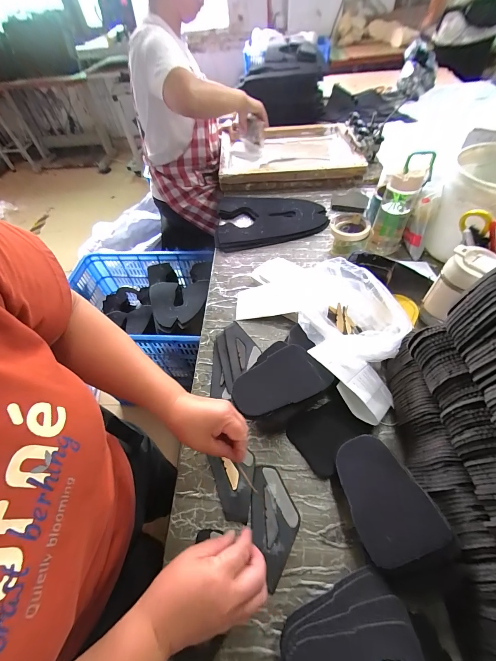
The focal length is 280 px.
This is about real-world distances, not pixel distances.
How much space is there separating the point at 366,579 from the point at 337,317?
0.387 metres

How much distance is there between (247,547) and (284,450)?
0.155 m

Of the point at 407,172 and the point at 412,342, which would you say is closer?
the point at 412,342

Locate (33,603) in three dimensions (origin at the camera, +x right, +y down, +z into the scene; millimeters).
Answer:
(-136, 172, 174)

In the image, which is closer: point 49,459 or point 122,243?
point 49,459

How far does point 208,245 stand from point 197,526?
105.6cm

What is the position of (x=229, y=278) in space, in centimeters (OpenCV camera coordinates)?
(-4.7, -13.2, 69.9)

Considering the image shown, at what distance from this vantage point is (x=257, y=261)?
728 millimetres

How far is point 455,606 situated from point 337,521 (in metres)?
0.140

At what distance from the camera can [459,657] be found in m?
0.307

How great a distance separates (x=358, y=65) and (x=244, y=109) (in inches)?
75.27

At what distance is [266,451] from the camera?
1.481 ft

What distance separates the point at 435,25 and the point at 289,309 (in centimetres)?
233.9

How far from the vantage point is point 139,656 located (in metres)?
0.249

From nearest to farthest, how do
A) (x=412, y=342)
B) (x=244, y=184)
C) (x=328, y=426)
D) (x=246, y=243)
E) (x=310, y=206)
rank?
(x=412, y=342) → (x=328, y=426) → (x=246, y=243) → (x=310, y=206) → (x=244, y=184)

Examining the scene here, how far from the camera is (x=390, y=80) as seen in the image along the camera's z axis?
136.0 cm

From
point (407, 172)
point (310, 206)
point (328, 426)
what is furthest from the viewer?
point (310, 206)

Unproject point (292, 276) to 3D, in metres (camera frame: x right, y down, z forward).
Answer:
(0.102, -0.124, 0.628)

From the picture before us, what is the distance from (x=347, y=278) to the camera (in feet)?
1.791

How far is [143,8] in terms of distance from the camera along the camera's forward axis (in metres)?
1.498

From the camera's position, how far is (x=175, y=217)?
3.791ft

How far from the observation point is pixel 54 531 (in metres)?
0.194
